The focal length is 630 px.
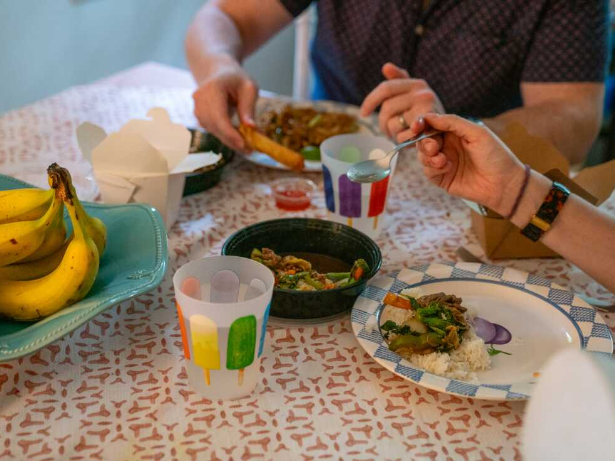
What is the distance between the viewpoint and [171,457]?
0.66 meters

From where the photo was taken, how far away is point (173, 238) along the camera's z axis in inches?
42.7

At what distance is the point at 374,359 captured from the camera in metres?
0.77

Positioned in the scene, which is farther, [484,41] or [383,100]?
[484,41]

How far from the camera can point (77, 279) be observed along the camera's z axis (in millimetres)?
765

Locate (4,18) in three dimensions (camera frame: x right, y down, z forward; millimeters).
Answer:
(-1312, -917, 2725)

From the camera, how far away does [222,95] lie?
1.34 metres

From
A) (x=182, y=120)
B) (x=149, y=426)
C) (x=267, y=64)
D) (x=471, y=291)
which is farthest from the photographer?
(x=267, y=64)

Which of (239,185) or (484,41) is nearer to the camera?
(239,185)

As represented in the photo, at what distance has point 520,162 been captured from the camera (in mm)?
1017

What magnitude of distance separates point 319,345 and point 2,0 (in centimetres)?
254

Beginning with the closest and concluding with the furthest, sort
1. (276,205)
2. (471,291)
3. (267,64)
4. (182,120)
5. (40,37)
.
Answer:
(471,291)
(276,205)
(182,120)
(40,37)
(267,64)

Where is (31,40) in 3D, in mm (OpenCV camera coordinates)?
(-1266, -872, 2890)

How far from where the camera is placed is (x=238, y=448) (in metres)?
0.68

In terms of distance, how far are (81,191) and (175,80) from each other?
0.76 m

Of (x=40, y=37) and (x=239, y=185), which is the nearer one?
(x=239, y=185)

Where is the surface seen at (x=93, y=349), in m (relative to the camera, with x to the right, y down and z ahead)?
(-0.28, 0.15, 0.82)

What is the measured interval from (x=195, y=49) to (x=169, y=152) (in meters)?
0.66

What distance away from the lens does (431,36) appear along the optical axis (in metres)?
1.76

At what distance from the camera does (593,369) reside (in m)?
0.45

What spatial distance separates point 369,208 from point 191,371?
464 millimetres

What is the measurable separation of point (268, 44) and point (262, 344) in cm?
326

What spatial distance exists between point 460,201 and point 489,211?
21 cm
